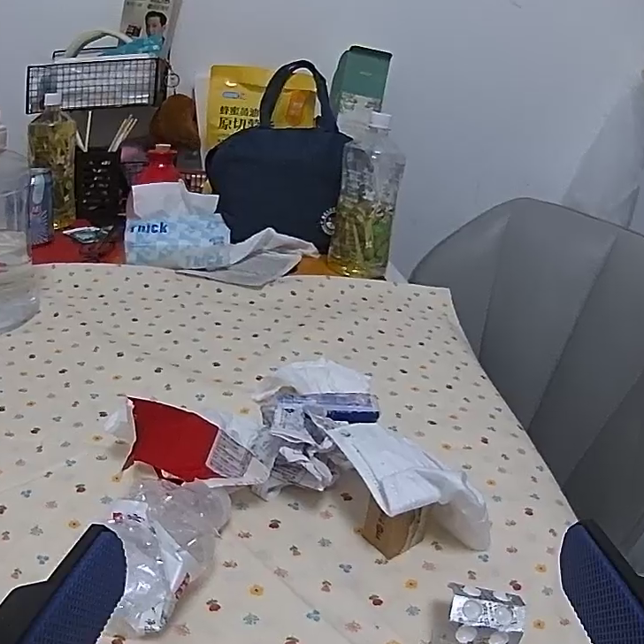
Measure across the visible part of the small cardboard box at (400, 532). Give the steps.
Physical size ≈ 3.8 cm
Edges: (362, 522), (422, 539)
Size in pixels = sqrt((422 - 362)^2 + (539 - 522)^2) = 62 px
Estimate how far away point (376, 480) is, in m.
0.297
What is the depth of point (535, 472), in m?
0.410
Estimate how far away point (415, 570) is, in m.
0.308
